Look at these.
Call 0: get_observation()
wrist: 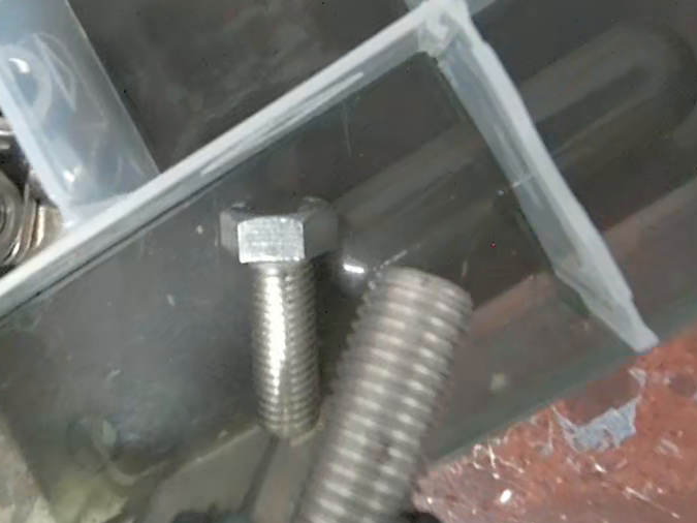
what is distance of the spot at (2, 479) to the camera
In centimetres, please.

18.8 cm.

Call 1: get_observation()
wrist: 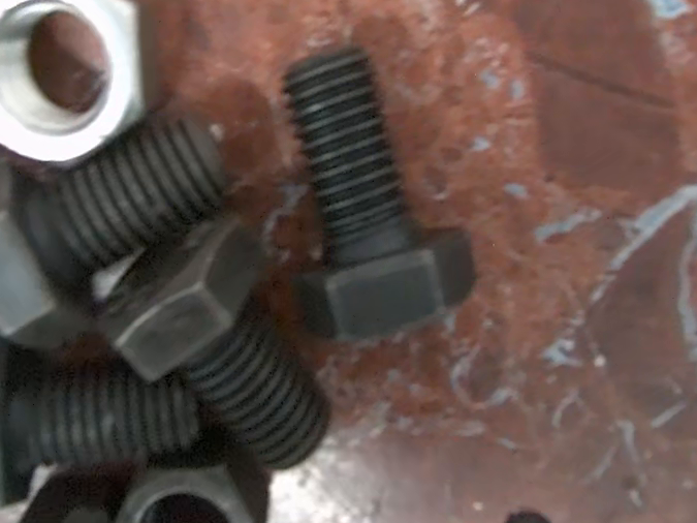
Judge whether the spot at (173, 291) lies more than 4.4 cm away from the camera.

Yes.

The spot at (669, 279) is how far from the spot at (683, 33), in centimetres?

3.4 cm.

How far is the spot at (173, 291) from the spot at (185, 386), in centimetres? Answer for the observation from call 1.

2.1 cm.

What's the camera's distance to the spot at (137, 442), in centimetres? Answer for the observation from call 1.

10.1 cm.

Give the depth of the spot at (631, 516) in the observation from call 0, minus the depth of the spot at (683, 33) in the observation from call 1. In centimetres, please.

8.4 cm.

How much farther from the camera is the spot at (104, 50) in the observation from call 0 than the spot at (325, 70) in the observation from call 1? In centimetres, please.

7.8 cm.

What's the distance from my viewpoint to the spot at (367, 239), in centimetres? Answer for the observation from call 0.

17.1 cm.

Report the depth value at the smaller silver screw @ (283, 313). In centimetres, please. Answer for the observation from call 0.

15.7 cm.

